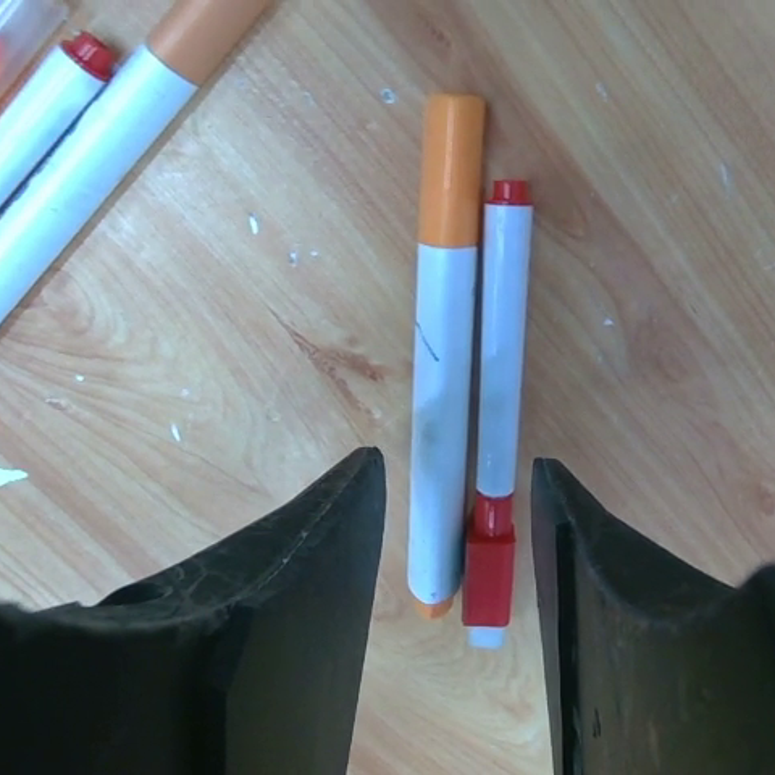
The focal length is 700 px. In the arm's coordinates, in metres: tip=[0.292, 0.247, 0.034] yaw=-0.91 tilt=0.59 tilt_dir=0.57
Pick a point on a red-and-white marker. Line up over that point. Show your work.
Red-and-white marker: at (486, 596)
Where the gripper would land: (454, 447)
Gap right in the image ~ 0.007 m
Gap up in the image ~ -0.038 m
Image right, in the arm's axes = (cos(yaw), sin(yaw)) = (cos(-0.91), sin(-0.91)) = (0.614, -0.790)
Image up, in the arm's axes = (-sin(yaw), cos(yaw)) = (0.790, 0.614)
Move = gap right * image right + gap up * image up = 0.007 * (0.614, -0.790) + (-0.038) * (0.790, 0.614) = (-0.026, -0.029) m
Goal = tip + move = (0.292, 0.247) + (-0.026, -0.029) = (0.266, 0.218) m
Distance to move = sqrt((-0.026)**2 + (-0.029)**2) = 0.039 m
Lined up already (within 0.02 m)? 0.039 >= 0.02, so no
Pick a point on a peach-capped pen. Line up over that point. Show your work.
Peach-capped pen: at (452, 120)
Where the gripper would land: (454, 447)
Gap right in the image ~ 0.001 m
Gap up in the image ~ 0.071 m
Image right, in the arm's axes = (cos(yaw), sin(yaw)) = (cos(-0.91), sin(-0.91)) = (0.614, -0.790)
Image up, in the arm's axes = (-sin(yaw), cos(yaw)) = (0.790, 0.614)
Move = gap right * image right + gap up * image up = 0.001 * (0.614, -0.790) + 0.071 * (0.790, 0.614) = (0.057, 0.043) m
Goal = tip + move = (0.292, 0.247) + (0.057, 0.043) = (0.349, 0.290) m
Distance to move = sqrt(0.057**2 + 0.043**2) = 0.071 m
Lined up already (within 0.02 m)? 0.071 >= 0.02, so no
